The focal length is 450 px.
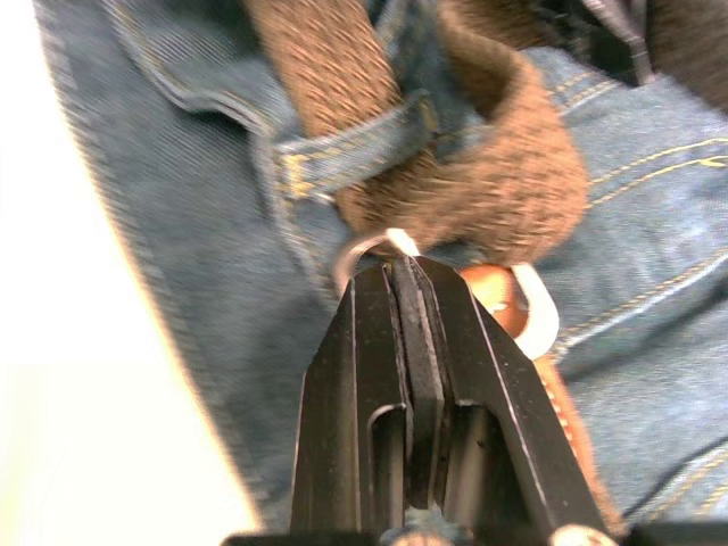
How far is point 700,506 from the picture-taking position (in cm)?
11.7

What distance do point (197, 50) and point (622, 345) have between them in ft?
0.51

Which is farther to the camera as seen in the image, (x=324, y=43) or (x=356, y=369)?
(x=324, y=43)

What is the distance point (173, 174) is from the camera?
123 millimetres

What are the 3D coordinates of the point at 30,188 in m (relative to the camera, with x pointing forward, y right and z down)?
(0.114, -0.087, -0.021)

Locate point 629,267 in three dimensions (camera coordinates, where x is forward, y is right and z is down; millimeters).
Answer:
(138, 83, -1)

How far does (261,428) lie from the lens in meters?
0.11

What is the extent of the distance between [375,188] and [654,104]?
0.12 metres

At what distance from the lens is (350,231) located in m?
0.12

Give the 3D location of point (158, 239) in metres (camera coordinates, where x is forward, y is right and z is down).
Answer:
(0.117, -0.054, -0.008)

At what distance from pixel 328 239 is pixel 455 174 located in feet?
0.14

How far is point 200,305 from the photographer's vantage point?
114 mm

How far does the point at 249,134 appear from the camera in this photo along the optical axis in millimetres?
127

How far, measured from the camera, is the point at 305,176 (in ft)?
0.39

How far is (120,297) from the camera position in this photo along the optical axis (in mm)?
111

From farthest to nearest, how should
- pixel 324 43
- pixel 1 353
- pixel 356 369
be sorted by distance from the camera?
pixel 324 43 > pixel 1 353 > pixel 356 369

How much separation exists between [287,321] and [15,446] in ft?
0.21

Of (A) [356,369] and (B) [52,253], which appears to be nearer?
(A) [356,369]

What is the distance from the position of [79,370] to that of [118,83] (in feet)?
0.27

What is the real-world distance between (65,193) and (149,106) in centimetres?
3.5

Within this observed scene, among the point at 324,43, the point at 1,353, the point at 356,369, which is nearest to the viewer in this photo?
the point at 356,369

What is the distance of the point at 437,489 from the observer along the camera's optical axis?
0.216ft

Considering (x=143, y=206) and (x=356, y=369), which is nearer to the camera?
(x=356, y=369)
